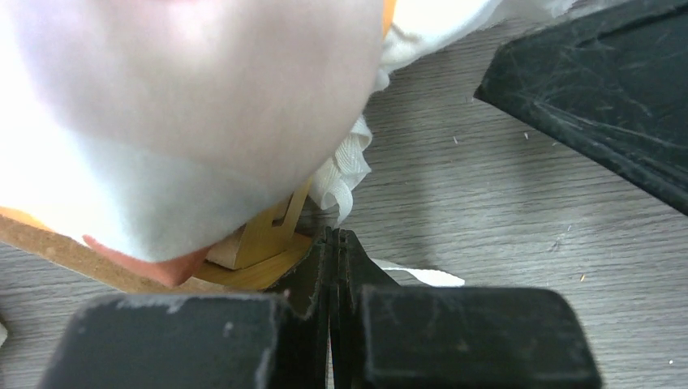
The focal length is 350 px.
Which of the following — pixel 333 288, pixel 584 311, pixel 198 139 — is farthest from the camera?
pixel 584 311

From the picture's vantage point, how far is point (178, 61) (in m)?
0.060

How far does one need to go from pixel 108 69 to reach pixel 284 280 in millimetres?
60

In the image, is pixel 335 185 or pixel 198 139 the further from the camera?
pixel 335 185

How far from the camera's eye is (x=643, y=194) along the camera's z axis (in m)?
0.168

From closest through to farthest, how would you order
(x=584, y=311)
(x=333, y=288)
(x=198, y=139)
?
(x=198, y=139)
(x=333, y=288)
(x=584, y=311)

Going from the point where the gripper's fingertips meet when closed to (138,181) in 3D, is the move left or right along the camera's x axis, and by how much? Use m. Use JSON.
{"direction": "left", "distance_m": 0.035}

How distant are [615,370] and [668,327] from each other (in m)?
0.032

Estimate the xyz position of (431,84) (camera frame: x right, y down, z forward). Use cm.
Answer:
(4.5, -5.8, 18.2)

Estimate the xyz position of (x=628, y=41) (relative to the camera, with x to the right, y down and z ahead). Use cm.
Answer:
(5.0, -2.7, 6.1)

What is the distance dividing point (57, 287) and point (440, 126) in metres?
0.236

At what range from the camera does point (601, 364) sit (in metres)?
0.167

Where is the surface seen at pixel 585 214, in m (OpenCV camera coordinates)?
(0.118, 0.009, 0.170)

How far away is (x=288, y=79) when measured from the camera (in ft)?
0.231

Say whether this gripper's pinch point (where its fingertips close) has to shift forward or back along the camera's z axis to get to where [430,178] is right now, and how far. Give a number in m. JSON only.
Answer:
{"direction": "forward", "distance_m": 0.031}

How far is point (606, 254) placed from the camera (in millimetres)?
169

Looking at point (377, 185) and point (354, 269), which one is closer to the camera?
point (354, 269)

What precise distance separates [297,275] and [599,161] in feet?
0.244

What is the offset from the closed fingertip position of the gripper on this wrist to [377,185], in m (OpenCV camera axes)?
(0.021, -0.023, 0.034)

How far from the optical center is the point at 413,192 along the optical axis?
181 mm

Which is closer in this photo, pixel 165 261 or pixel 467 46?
pixel 165 261

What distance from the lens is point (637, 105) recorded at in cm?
6.2

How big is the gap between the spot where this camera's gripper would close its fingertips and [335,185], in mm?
39

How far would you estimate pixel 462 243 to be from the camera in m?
0.177

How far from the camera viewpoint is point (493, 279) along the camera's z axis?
0.174 m

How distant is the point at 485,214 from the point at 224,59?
0.493 ft
